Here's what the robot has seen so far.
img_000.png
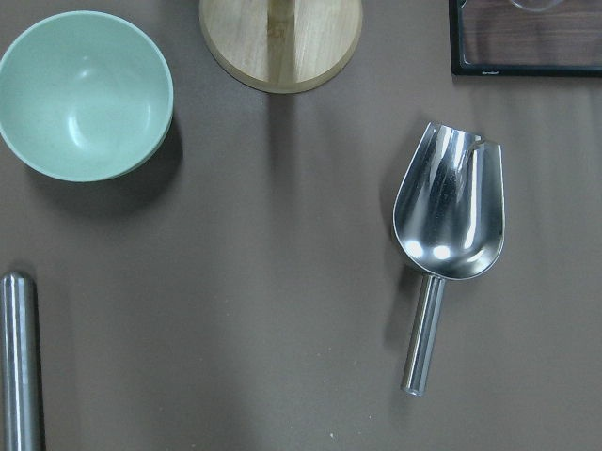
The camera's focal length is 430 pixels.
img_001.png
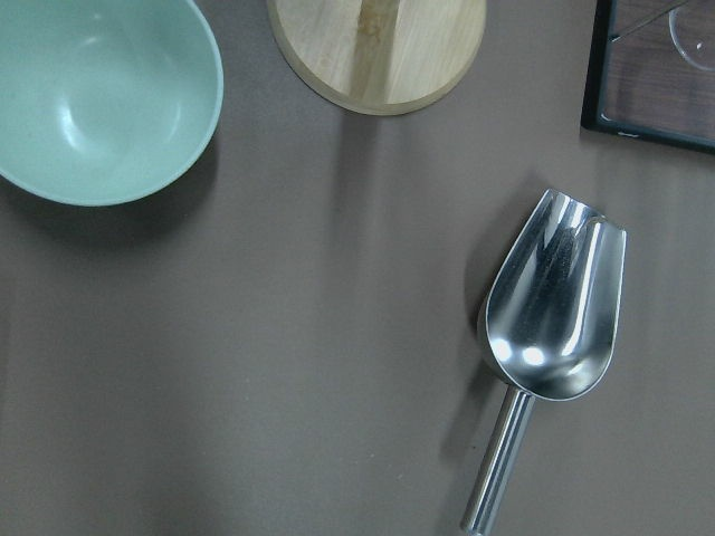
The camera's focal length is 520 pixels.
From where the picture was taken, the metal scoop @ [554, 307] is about 35.6 centimetres away.
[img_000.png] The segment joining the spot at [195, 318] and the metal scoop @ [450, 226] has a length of 23.6 centimetres.
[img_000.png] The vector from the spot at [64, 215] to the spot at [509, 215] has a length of 40.2 centimetres.
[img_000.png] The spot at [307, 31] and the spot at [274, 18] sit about 3.2 centimetres from each other.
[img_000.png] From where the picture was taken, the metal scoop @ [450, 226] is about 37.8 centimetres away.
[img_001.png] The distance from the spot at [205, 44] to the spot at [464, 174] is 18.8 centimetres.
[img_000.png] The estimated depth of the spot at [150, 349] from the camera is 37.4 centimetres.
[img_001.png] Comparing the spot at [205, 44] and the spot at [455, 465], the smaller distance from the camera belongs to the spot at [205, 44].
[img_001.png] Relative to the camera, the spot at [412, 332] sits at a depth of 36.1 centimetres.
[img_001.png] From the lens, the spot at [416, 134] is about 35.8 centimetres away.
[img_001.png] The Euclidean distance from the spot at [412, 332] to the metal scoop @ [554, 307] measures 9.9 centimetres.
